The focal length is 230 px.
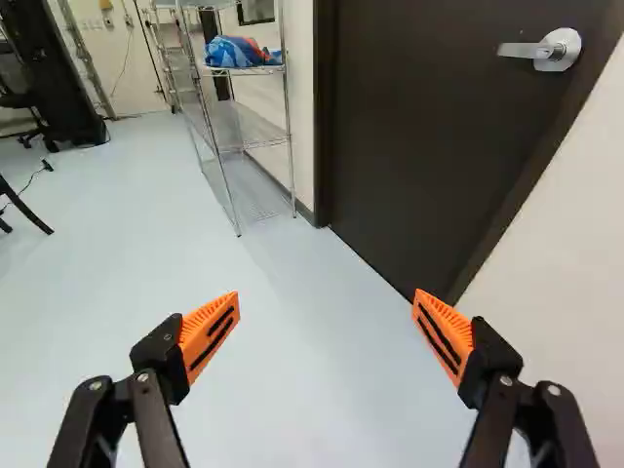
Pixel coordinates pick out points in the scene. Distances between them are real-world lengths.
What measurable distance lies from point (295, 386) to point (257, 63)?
4.618 ft

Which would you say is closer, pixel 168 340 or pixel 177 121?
pixel 168 340

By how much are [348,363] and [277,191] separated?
4.837ft

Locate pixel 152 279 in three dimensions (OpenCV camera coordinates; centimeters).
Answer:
(-90.9, 19.3, 125.9)

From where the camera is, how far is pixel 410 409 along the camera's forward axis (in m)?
0.800

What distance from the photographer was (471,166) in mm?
685

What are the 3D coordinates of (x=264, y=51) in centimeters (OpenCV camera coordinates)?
(-27.2, -95.3, 113.7)

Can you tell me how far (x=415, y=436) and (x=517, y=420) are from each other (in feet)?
2.873

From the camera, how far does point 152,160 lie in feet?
8.401

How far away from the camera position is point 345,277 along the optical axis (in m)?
1.254

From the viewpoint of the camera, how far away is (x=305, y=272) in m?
1.283

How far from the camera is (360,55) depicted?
87.5 centimetres

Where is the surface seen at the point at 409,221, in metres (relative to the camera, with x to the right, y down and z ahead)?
(0.373, -0.092, 0.972)

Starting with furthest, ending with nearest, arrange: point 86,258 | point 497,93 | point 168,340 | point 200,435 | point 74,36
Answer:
point 74,36 → point 86,258 → point 200,435 → point 497,93 → point 168,340

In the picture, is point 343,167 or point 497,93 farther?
point 343,167

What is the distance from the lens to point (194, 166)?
2.413m

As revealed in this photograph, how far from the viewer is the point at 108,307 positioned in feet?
3.696

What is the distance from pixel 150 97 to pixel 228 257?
14.645ft

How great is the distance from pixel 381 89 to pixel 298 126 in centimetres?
57.6

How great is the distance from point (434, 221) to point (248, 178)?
178.7 centimetres

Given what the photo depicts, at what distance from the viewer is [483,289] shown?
28.00 inches

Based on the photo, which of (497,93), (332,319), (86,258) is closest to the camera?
(497,93)

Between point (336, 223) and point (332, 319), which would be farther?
point (336, 223)
